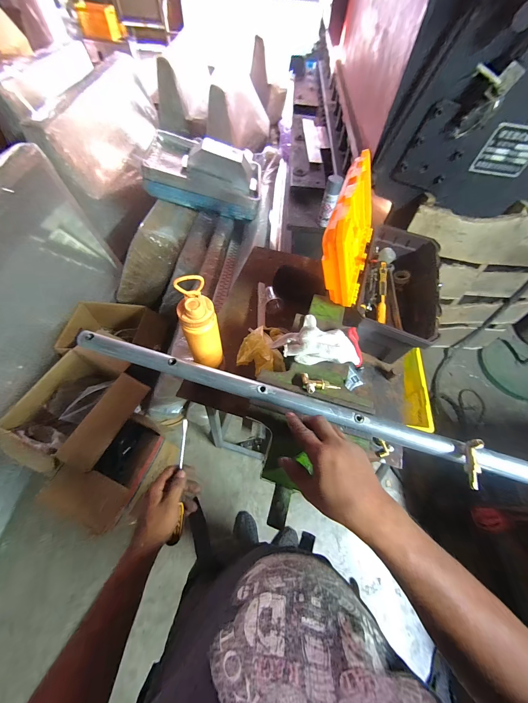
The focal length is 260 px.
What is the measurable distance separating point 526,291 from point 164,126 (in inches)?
109.95

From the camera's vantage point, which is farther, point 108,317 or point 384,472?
point 108,317

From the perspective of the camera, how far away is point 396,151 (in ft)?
3.054

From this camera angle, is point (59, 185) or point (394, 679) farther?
point (59, 185)

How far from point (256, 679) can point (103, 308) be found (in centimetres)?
155.6

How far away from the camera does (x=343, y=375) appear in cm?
52.4

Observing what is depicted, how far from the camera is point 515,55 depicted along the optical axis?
2.252 ft

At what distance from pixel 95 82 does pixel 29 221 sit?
1234 mm

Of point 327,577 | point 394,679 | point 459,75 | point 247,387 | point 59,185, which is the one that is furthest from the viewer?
point 59,185

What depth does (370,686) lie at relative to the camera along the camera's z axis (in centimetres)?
18.7

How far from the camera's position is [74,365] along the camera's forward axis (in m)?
1.176

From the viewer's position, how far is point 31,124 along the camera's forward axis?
120.4 cm

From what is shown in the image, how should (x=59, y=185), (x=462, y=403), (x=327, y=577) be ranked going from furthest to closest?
(x=462, y=403), (x=59, y=185), (x=327, y=577)

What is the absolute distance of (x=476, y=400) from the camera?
1.599m

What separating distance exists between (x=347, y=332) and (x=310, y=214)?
0.919 meters

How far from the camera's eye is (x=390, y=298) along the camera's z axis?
79.2 cm

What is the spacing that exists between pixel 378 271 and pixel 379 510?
719 mm

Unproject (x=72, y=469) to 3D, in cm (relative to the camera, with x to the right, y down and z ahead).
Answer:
(-65.4, 40.2, 87.3)

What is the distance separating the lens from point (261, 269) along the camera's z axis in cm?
89.9

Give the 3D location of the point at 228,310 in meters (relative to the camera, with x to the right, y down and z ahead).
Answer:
(-0.111, -0.127, 0.793)

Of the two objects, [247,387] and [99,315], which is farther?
[99,315]

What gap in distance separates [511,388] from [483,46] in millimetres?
1732

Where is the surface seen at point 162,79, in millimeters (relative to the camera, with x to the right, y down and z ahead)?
(-768, -2063, 1940)
